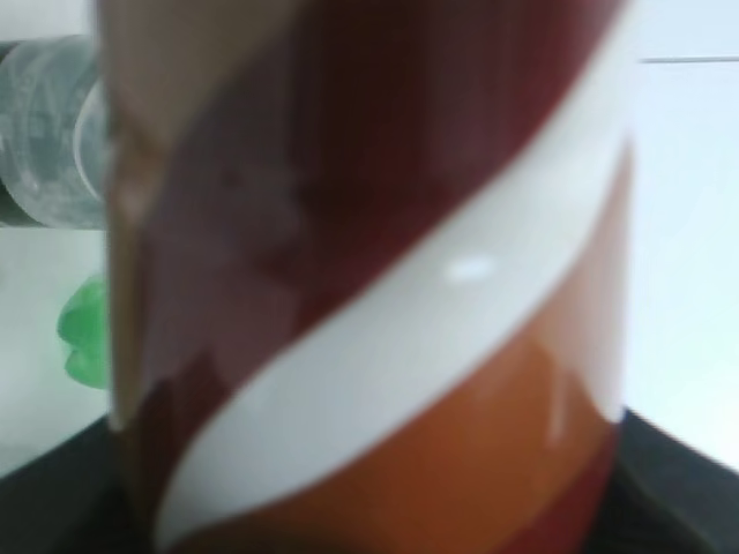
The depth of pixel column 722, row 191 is 42.1 centimeters.
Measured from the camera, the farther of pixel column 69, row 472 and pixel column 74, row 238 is pixel column 74, row 238.
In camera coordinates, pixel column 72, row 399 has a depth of 29.6 centimeters.
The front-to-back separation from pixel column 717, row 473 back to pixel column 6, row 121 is 7.7 centimeters.
